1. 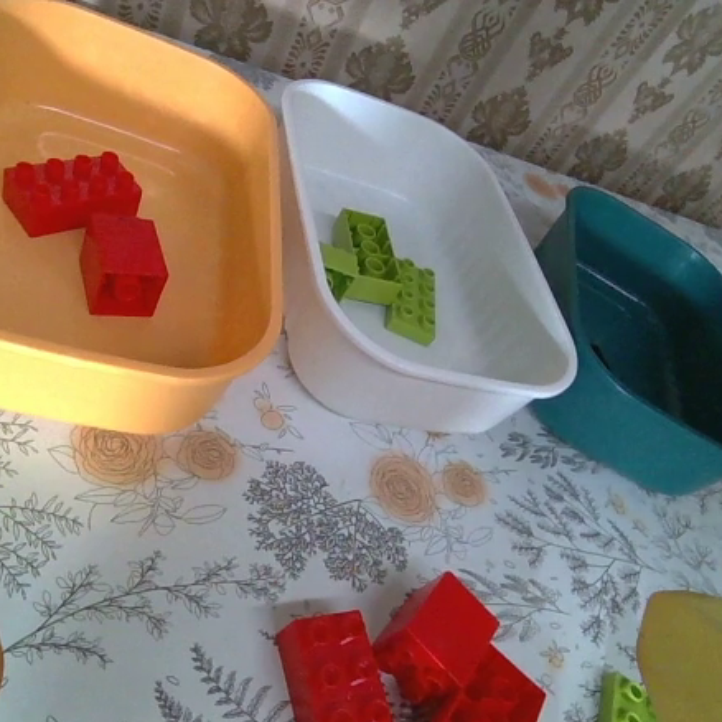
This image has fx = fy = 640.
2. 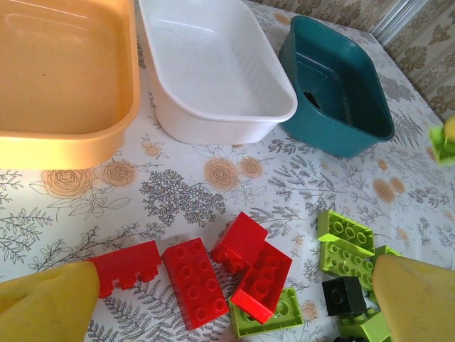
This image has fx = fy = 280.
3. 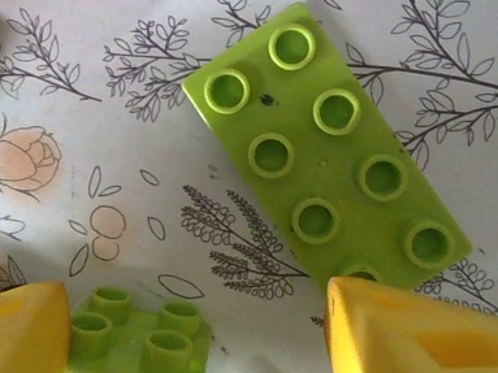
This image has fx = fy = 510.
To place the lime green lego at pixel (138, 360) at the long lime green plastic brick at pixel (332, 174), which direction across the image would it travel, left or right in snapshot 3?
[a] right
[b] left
a
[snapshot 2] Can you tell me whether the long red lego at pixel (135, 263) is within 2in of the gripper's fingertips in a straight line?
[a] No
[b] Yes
a
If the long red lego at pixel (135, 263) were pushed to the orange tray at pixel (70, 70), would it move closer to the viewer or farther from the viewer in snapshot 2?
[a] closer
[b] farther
b
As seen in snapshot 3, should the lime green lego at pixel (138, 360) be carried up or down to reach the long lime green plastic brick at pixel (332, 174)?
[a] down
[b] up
b
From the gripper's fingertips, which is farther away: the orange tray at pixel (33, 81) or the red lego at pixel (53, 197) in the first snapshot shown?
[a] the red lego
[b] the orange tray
b
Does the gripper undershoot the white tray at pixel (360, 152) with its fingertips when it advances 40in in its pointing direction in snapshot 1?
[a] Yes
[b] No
b
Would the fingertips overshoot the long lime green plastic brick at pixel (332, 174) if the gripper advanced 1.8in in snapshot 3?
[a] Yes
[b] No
a
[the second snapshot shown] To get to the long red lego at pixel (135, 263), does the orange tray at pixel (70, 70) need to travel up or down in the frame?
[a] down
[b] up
a
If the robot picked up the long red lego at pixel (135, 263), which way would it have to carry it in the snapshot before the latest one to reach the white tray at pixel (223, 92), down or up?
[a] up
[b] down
a
